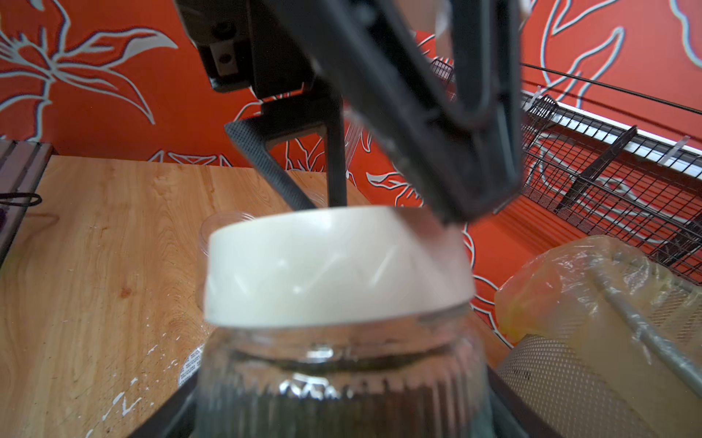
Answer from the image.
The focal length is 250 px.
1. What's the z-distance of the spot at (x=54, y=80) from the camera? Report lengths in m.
approx. 0.455 m
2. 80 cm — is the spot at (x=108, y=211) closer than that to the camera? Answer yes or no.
yes
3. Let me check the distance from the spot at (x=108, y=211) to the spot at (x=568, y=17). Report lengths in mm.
approx. 853 mm
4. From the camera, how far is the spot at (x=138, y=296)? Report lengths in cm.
approx. 32.8 cm
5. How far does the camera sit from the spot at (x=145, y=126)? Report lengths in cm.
approx. 56.5 cm
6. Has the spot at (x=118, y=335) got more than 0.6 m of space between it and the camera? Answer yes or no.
no
